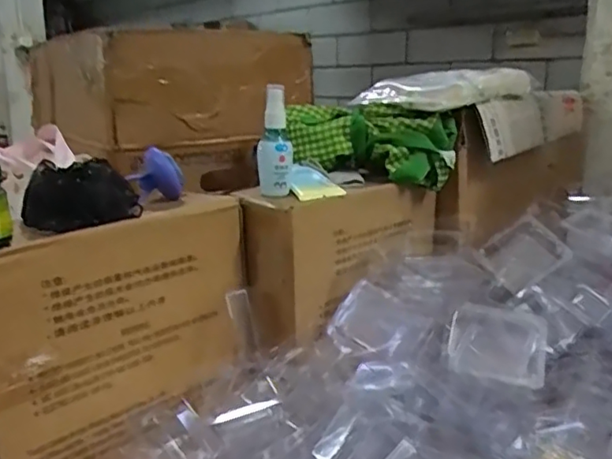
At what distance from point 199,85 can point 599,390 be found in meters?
0.620

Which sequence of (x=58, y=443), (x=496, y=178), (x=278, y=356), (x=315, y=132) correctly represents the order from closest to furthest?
(x=58, y=443) < (x=278, y=356) < (x=315, y=132) < (x=496, y=178)

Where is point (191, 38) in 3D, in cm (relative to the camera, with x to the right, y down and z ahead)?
(-16.1, -26.8, 84.9)

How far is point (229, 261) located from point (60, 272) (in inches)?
7.47

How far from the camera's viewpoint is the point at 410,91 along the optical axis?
2.492ft

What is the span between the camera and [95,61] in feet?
2.712

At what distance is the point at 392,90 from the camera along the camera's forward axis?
0.784m

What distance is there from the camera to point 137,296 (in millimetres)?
591

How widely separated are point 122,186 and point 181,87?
27.7cm

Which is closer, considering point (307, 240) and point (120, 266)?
point (120, 266)

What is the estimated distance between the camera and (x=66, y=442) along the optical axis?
0.556 m

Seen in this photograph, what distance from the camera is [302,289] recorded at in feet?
2.182

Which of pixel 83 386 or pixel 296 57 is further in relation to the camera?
pixel 296 57

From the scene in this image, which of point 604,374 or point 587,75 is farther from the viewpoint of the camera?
point 587,75

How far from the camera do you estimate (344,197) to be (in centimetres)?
69.3

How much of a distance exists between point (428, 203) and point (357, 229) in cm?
15.7

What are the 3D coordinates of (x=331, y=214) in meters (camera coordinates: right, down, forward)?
(0.029, -0.017, 0.681)

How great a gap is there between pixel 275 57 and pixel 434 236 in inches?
14.13

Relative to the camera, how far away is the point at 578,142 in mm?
987

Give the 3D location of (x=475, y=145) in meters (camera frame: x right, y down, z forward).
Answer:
(0.224, -0.111, 0.803)

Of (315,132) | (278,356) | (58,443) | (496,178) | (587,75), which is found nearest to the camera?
(58,443)

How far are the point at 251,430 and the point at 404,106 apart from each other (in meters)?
0.434

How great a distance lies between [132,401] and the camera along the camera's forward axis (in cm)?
59.9
